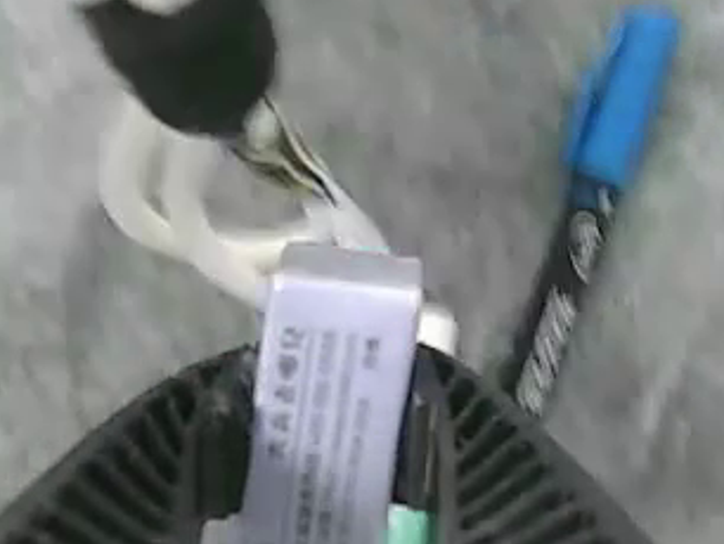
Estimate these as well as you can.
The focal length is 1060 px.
depth to the blue-capped pen at 583,211: 23 cm
camera depth of the point at 606,188: 23 cm
viewer distance to the point at 29,91: 25 cm
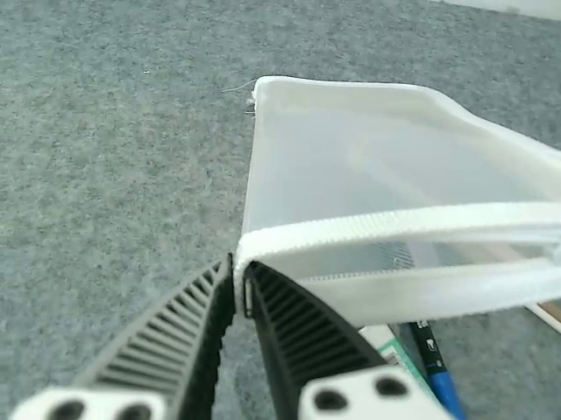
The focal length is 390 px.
depth to the point at 482,329: 22 cm
camera depth of the point at 434,374: 20 cm
viewer distance to the point at 114,386: 8 cm
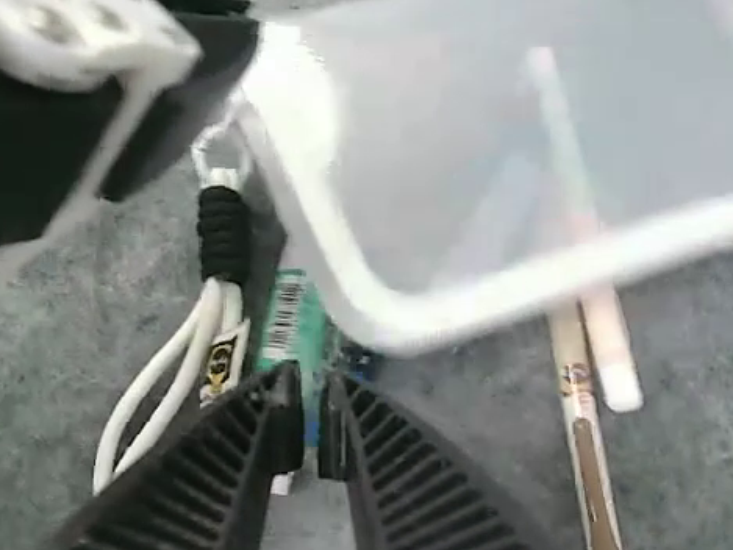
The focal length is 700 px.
depth to the green packet at 293,322: 22 cm
camera depth of the white pen at 611,352: 24 cm
viewer distance to the point at 447,7: 29 cm
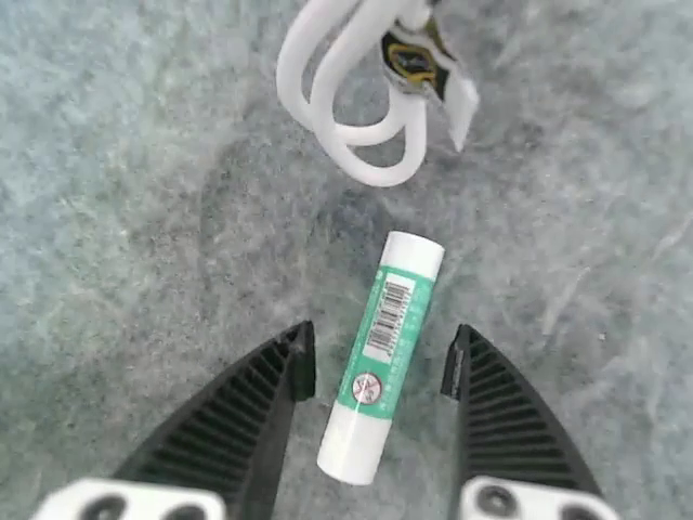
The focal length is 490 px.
depth to the point at 194,489: 8 cm
camera depth of the glue stick at 381,314: 16 cm
viewer distance to the point at 370,93: 18 cm
